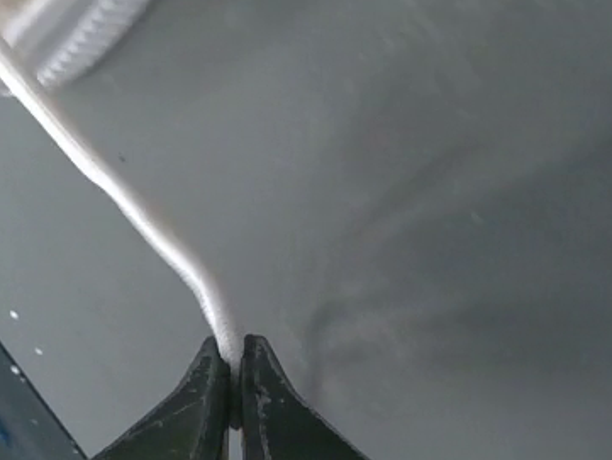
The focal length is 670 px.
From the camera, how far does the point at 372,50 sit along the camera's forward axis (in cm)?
15.4

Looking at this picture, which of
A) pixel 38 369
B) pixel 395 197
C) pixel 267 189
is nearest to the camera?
pixel 395 197

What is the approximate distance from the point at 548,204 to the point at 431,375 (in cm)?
6.2

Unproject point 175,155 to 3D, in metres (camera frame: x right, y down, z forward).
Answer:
(-0.040, -0.023, 0.202)

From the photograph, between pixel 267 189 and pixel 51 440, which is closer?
pixel 267 189

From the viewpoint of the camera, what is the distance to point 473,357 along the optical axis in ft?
0.576

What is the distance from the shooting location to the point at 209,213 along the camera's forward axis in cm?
20.5

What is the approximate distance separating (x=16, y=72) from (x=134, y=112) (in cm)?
8.2

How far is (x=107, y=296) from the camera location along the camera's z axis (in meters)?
0.254

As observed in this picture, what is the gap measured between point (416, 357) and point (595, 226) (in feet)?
0.205

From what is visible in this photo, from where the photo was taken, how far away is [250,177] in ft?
0.623

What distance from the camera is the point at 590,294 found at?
15.2cm

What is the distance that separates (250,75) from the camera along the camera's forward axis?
17.5 centimetres

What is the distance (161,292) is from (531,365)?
128 mm

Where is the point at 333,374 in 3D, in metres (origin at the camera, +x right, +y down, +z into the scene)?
(0.008, 0.045, 0.206)

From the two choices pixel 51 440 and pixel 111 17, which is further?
pixel 51 440

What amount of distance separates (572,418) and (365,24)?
10.8 cm

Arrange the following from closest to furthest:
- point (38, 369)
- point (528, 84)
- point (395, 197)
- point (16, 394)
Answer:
1. point (528, 84)
2. point (395, 197)
3. point (38, 369)
4. point (16, 394)

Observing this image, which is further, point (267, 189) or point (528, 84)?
point (267, 189)

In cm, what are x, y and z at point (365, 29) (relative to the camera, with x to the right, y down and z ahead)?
(1.3, -4.5, 15.4)

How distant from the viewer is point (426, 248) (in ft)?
0.556

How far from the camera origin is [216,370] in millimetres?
117
